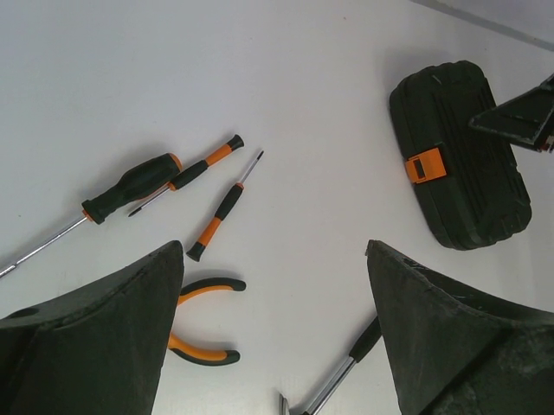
Input: How far away from the viewer does point x=101, y=82 sit?
Output: ~34.1 centimetres.
Input: What's the distance to the screwdrivers at x=217, y=217 from the camera position?
Output: ~35.6 centimetres.
Input: Is it point x=111, y=164 or point x=504, y=35 that's farther from the camera?
Output: Point x=504, y=35.
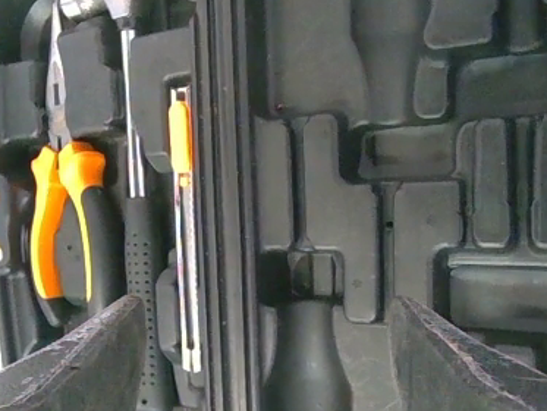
Input: How far away from the viewer does the hammer at x=132, y=206 sit?
Output: ~26.7 centimetres.
Input: What's the distance to the thin orange-handled screwdriver at x=181, y=169 from the camera position?
Output: ~24.6 centimetres.
Input: Is it point x=332, y=85 or point x=43, y=84 that's farther from the camera?
Output: Point x=43, y=84.
